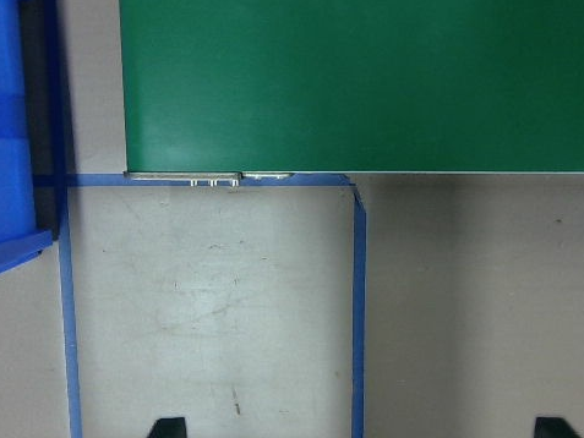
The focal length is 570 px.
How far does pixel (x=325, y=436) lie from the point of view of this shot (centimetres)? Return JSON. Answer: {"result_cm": 48.0}
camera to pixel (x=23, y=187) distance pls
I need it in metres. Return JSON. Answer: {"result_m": 0.442}
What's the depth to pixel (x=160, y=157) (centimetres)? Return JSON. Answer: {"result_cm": 38.4}
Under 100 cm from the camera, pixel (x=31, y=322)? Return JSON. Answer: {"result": true}
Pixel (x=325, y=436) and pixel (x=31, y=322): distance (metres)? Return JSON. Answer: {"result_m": 0.262}
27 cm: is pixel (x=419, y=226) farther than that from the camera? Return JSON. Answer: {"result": true}
